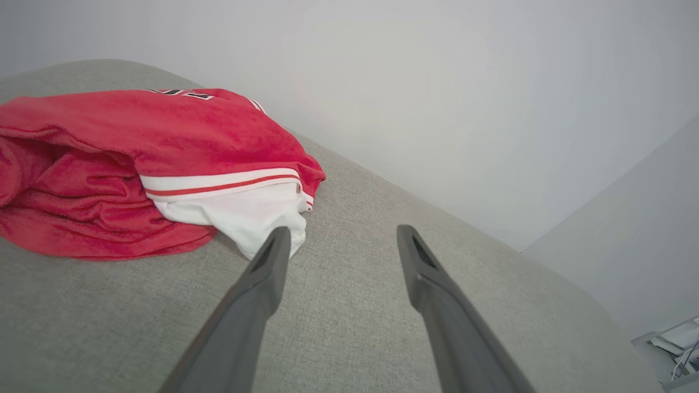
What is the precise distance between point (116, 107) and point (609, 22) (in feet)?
2.247

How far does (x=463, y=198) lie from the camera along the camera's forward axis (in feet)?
2.141

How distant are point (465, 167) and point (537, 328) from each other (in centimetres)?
35.9

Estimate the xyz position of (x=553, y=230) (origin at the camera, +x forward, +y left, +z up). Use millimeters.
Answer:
(715, -561, -115)

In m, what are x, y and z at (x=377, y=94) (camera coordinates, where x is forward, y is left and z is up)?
(0.527, -0.058, 0.185)

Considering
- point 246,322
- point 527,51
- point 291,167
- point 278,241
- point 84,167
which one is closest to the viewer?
point 246,322

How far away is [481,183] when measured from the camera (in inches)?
24.65

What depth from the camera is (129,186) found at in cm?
17.0

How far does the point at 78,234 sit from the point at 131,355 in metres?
0.081

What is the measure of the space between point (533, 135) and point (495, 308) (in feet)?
1.348

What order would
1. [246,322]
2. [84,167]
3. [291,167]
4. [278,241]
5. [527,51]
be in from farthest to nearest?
[527,51], [291,167], [84,167], [278,241], [246,322]

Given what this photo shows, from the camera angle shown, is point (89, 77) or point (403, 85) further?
point (403, 85)

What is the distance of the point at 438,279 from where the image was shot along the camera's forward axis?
0.074 meters

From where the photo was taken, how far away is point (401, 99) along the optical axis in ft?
1.734

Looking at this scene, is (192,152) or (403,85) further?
(403,85)

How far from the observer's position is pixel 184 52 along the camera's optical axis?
1.651ft

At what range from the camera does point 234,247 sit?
8.50 inches

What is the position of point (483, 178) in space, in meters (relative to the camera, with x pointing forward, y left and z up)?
(0.619, -0.315, 0.023)

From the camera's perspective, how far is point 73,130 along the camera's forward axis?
0.137m

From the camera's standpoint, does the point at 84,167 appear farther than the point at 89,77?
No

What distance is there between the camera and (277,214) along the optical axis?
0.204 meters

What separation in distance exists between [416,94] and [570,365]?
47.1 centimetres

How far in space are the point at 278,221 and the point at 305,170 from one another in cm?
8.5
